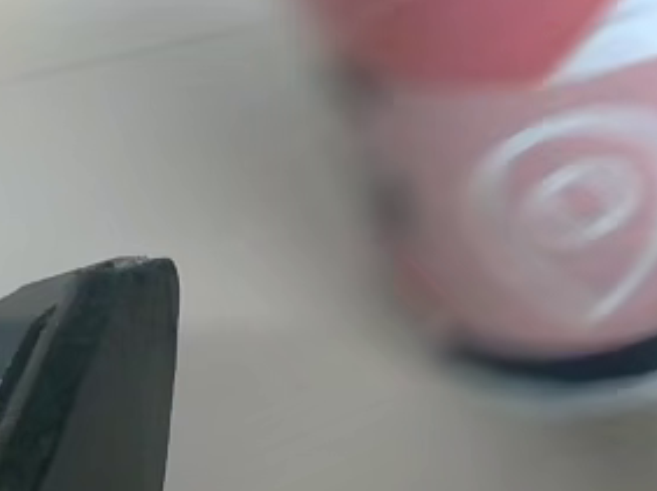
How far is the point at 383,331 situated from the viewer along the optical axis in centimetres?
13.0

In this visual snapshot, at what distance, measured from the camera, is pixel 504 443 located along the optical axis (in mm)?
113

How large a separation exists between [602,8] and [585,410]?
53 mm

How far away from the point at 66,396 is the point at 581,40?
58 millimetres

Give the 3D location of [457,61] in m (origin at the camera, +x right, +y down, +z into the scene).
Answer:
(0.013, -0.019, 0.093)

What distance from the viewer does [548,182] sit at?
0.330 ft

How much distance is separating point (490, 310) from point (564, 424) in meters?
0.017

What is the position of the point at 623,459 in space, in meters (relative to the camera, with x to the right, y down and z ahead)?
(0.035, 0.025, 0.107)

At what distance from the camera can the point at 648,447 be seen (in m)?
0.107

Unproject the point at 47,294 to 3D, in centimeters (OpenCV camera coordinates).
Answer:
(-2.4, 0.4, 8.0)

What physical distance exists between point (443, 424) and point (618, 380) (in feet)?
0.075

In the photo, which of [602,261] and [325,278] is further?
[325,278]

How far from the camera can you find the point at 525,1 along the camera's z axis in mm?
87

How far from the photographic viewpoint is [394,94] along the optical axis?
101 mm

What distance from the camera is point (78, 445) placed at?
70 mm

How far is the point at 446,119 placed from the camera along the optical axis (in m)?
0.099

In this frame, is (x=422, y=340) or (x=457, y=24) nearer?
(x=457, y=24)

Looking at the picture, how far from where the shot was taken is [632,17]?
0.088m

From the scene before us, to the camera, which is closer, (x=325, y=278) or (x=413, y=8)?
(x=413, y=8)

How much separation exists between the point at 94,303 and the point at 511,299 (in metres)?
0.054
